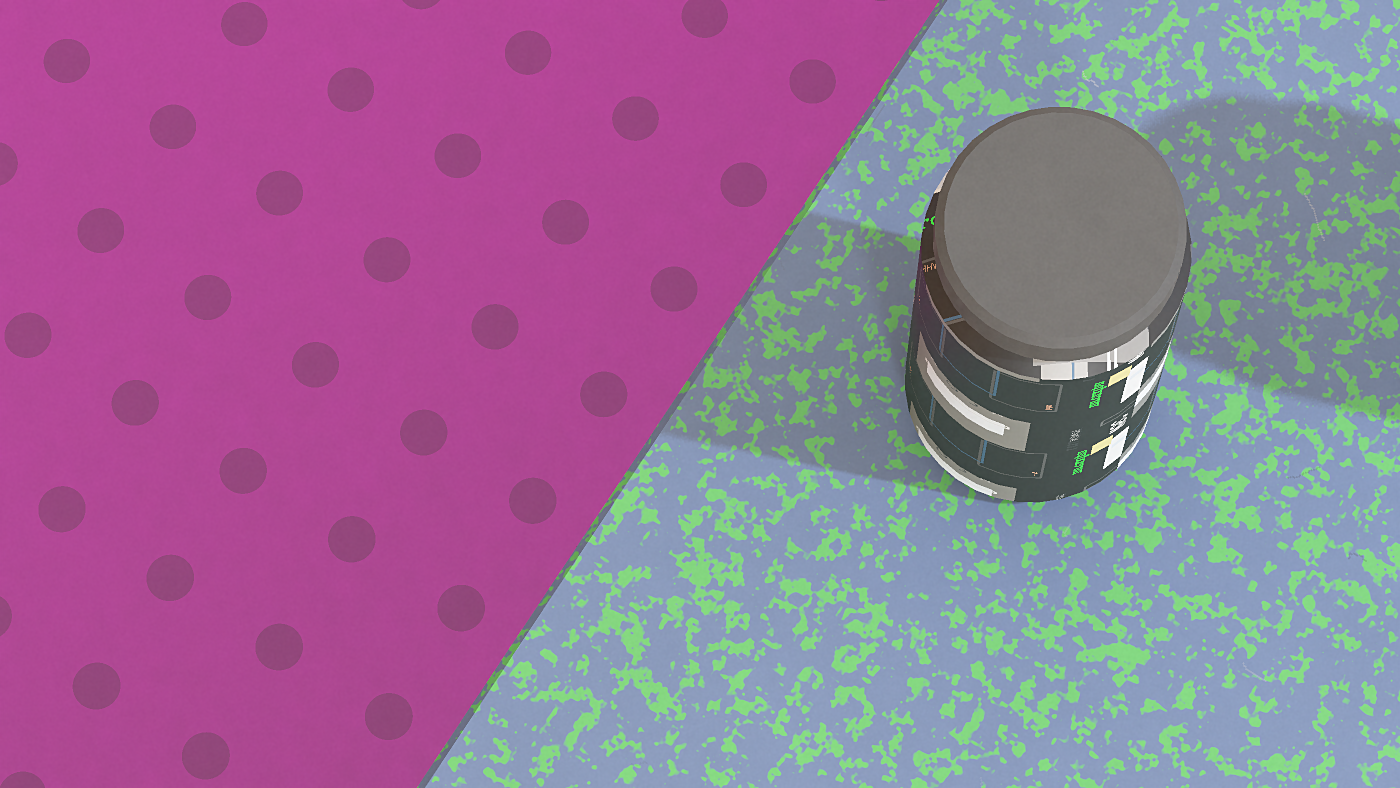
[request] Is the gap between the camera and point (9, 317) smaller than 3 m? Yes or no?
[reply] yes
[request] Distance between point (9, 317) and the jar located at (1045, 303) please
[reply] approximately 0.84 m
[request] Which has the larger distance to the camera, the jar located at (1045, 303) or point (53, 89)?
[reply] point (53, 89)
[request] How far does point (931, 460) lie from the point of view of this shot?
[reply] approximately 1.42 m
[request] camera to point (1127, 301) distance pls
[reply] approximately 1.28 m
